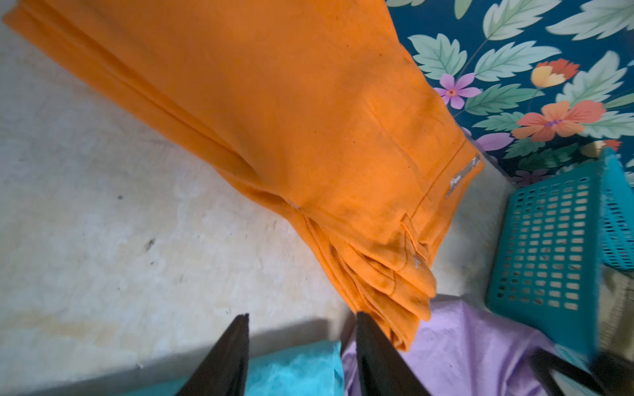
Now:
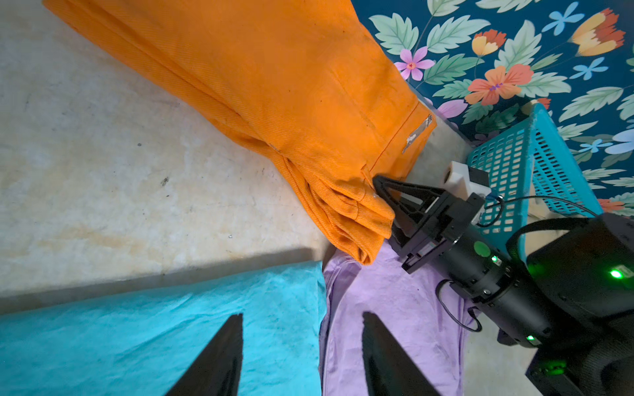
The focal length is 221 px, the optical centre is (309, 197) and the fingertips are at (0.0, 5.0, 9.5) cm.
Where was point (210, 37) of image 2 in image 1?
[215, 64]
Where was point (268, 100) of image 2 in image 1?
[288, 145]
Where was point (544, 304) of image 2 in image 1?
out of view
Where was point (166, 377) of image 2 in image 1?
out of view
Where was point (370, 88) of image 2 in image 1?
[411, 120]
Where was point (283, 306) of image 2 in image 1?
out of view
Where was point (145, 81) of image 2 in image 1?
[133, 117]
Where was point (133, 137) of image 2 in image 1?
[113, 187]
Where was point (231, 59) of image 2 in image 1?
[241, 93]
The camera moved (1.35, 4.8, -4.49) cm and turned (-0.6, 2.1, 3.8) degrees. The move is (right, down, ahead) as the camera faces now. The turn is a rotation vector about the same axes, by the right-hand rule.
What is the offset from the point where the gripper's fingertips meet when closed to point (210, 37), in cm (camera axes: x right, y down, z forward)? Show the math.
In image 1: (215, 64)
Lens distortion: small, but non-square pixels can throw off triangulation
Estimated depth ≈ 18.3 cm
Right of the camera ≈ -8.2 cm
Down from the camera ≈ -12.5 cm
Offset = (right, down, depth) − fingertips = (-8.2, -12.5, 18.3) − (0.0, 5.0, 9.5) = (-8.2, -17.5, 8.8) cm
Between the fingers? no
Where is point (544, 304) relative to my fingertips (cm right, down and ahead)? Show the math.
In image 1: out of view, so can't triangulate
Estimated depth ≈ 21.7 cm
Right of the camera ≈ 23.2 cm
Down from the camera ≈ 9.8 cm
Offset = (right, down, depth) − fingertips = (23.2, 9.8, 21.7) − (0.0, 5.0, 9.5) = (23.2, 4.8, 12.2) cm
Between the fingers? no
